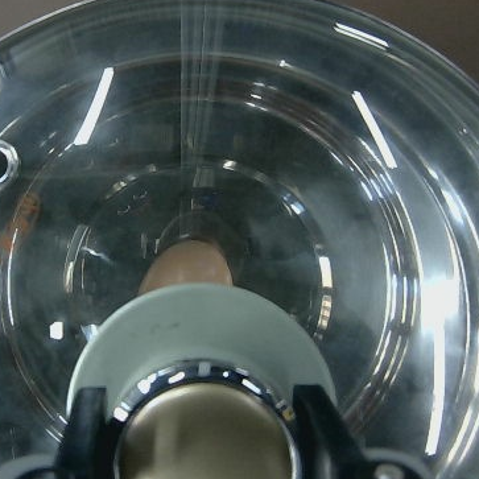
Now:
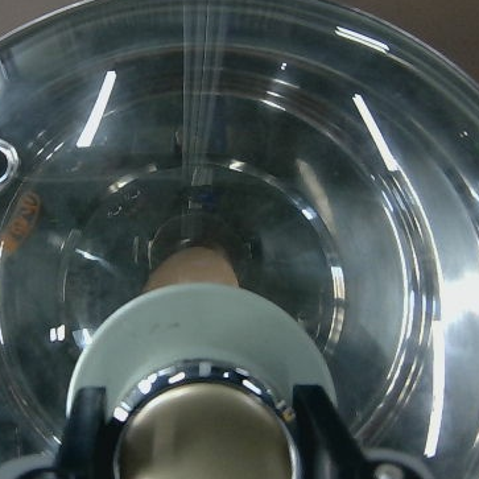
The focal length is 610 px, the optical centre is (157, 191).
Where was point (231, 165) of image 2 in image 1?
[225, 164]
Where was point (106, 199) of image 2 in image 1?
[109, 199]
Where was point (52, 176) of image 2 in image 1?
[59, 176]
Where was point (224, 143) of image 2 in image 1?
[218, 145]
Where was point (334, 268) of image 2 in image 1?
[322, 260]
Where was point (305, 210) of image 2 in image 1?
[293, 207]
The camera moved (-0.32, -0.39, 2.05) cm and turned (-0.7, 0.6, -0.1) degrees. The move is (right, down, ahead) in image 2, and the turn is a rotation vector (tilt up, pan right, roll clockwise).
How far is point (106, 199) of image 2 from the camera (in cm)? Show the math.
Same point in image 1: (109, 199)
Lens distortion: small
With the camera's turn undone = (109, 199) rotated by (0.7, -0.6, 0.1) degrees = (103, 191)
Parallax in y = 191 - 199 = -8 px, too small to triangulate
Depth by eye: about 24.9 cm
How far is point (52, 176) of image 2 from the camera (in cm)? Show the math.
Same point in image 1: (59, 176)
Lens distortion: small
With the camera's turn undone = (59, 176) rotated by (0.7, -0.6, 0.1) degrees = (52, 168)
Parallax in y = 168 - 176 = -8 px, too small to triangulate
Depth by eye: about 23.4 cm
